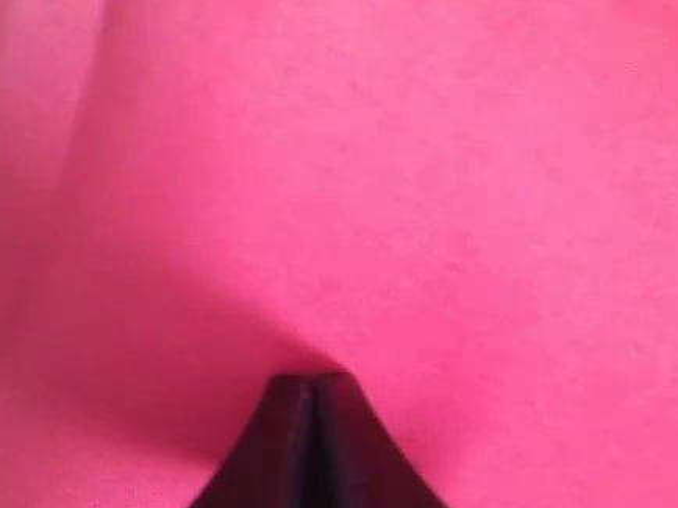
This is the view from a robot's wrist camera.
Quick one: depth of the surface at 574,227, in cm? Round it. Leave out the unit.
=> 11
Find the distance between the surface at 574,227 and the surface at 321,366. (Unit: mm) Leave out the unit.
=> 42
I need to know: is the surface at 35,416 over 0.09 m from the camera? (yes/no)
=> yes
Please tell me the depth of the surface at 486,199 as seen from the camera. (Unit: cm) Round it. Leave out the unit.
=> 11
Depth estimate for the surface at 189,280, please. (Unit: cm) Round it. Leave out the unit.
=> 11
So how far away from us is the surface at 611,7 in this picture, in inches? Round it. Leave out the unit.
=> 4
